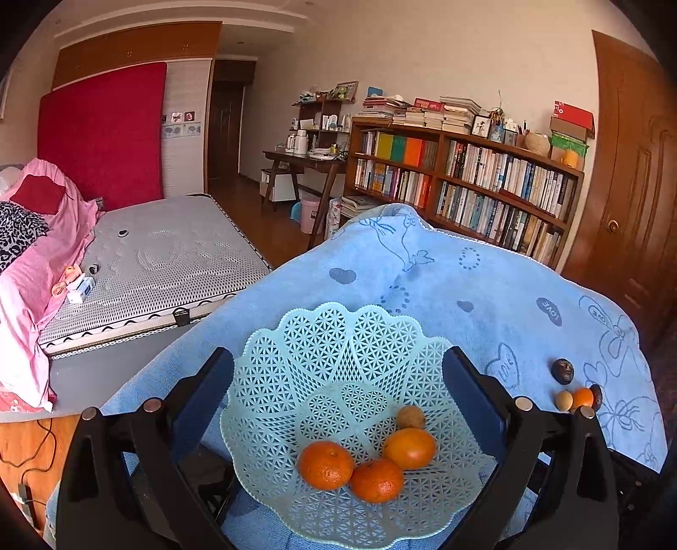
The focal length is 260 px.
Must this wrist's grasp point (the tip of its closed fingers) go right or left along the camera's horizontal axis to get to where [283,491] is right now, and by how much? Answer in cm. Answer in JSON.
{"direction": "left", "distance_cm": 3.4}

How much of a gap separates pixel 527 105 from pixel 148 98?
3445 mm

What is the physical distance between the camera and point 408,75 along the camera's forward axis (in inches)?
57.79

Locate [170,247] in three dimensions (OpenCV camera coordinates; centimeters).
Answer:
(-86.9, -15.7, 116.4)

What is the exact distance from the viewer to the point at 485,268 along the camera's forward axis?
47.4 centimetres

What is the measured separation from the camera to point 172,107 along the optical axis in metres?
2.291

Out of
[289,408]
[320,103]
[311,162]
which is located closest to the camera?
[289,408]

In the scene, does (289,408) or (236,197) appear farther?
(236,197)

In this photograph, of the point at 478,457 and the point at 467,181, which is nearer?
the point at 478,457

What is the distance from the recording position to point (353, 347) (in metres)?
0.258

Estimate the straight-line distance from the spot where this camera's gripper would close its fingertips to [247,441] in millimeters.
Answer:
98

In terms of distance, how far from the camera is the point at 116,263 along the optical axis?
3.136ft

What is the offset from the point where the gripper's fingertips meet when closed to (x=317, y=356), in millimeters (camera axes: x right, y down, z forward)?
(-17, 42, 114)

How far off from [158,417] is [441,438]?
0.221m

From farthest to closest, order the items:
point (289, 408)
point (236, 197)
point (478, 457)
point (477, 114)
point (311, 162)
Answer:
point (236, 197) > point (311, 162) > point (477, 114) > point (289, 408) > point (478, 457)

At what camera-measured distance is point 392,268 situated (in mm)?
378

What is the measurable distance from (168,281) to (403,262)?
0.965 m

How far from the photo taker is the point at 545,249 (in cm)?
96.7

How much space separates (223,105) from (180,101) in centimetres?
226.5

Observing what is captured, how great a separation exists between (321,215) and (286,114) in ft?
6.688

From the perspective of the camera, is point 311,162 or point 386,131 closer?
point 386,131

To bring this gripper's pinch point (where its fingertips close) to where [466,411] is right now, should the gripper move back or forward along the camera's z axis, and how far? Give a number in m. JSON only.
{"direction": "back", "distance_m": 0.049}

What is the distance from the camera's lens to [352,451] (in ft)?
0.596

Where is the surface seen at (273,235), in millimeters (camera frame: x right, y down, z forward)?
(-585, -392, 2401)

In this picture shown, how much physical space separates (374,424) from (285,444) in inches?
3.22

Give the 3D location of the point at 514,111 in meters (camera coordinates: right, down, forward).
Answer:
(0.954, -0.883, 0.926)

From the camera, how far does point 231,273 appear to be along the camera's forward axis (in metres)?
1.051
